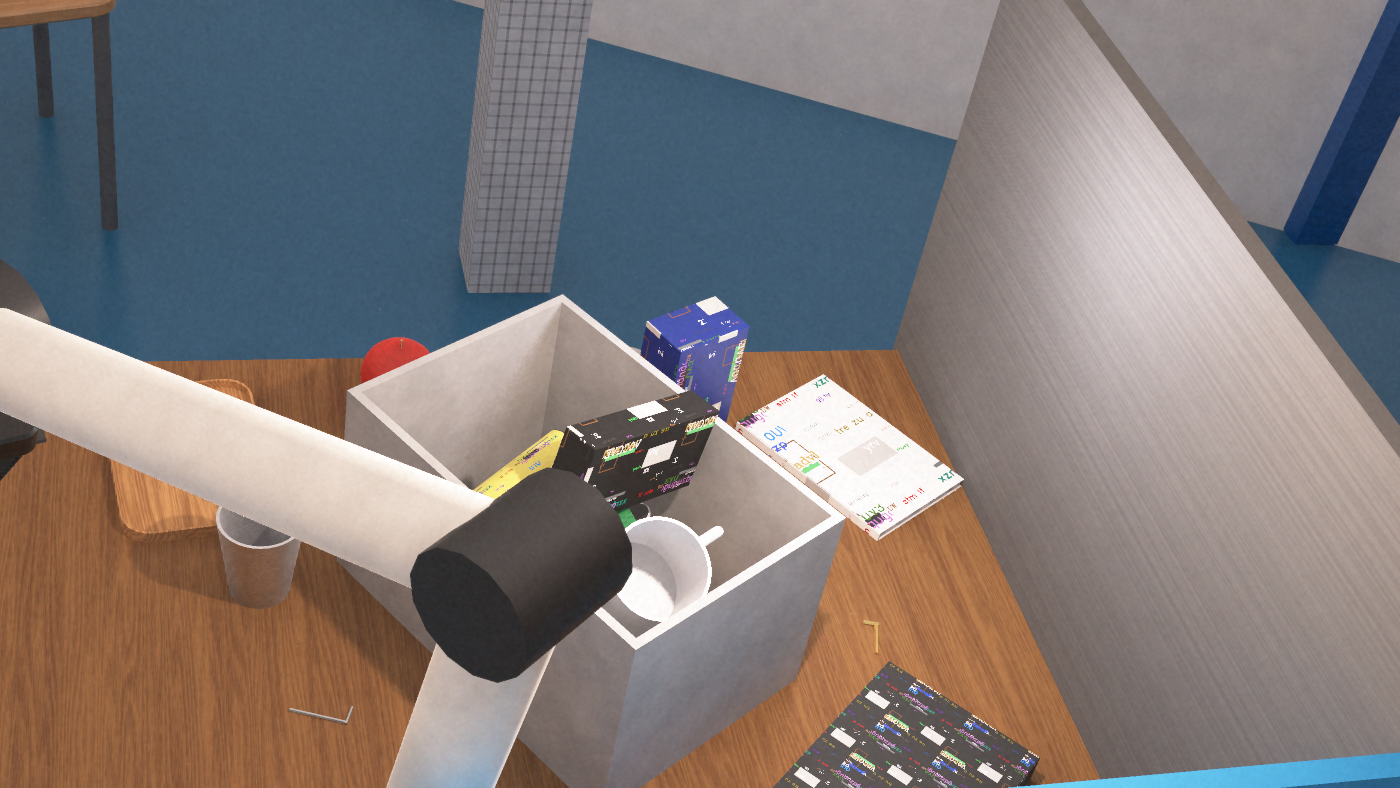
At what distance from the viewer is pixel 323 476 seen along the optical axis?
1.085m

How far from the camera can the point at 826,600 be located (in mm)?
1843

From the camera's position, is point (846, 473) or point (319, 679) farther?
point (846, 473)

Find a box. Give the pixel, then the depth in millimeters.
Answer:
(639, 448), 1596 millimeters

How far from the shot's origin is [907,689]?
1.728 meters

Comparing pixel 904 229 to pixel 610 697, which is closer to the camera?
pixel 610 697

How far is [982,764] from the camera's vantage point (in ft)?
5.490

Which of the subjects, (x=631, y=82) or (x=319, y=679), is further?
(x=631, y=82)

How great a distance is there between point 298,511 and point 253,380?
89.4 cm

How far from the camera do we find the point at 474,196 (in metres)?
3.172

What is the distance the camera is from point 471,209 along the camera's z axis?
320.6 cm

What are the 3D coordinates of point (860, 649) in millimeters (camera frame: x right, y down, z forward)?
(159, 253, 1800)

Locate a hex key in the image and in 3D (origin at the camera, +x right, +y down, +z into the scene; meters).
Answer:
[325,717], at (-0.334, 0.288, 1.622)

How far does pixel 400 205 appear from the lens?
3.437 meters

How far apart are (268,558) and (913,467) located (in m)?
0.723

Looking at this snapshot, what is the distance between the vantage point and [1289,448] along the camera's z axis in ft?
4.672

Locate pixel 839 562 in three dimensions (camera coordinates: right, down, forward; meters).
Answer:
(0.145, 0.175, 1.889)

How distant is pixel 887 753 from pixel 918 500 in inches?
14.77

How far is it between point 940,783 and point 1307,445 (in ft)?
1.544
